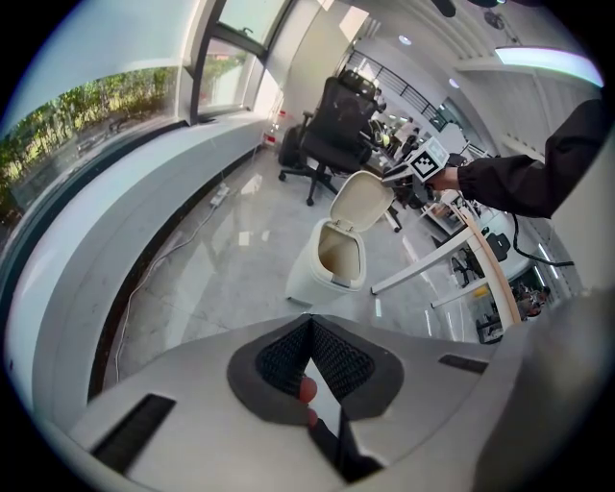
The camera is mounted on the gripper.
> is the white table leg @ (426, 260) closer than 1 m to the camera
Yes
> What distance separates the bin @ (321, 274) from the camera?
0.426 m
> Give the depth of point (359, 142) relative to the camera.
1.111 m
